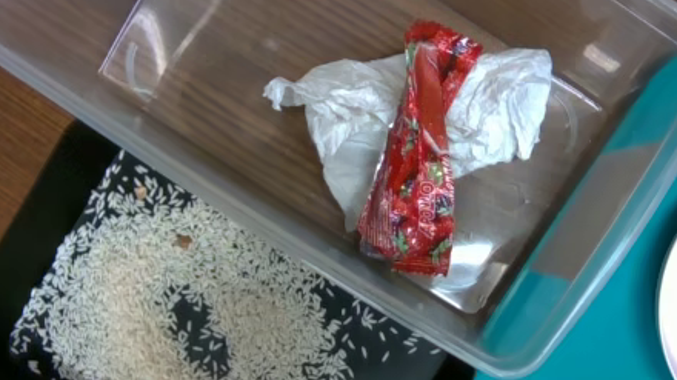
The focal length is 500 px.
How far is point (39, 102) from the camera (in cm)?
31.6
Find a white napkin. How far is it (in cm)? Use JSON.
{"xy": [350, 91], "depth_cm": 26.0}
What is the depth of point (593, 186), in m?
0.282
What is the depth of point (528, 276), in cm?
30.1
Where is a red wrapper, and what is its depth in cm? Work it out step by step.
Position in the image: (406, 214)
Edge pixels: (399, 269), (436, 23)
Size in pixels = sqrt((436 - 399)**2 + (269 - 23)**2) = 249 px
Actual size ~ 13.3 cm
Distance = focal length * actual size / size in pixels = 500 * 13.3 / 249 = 26.7 cm
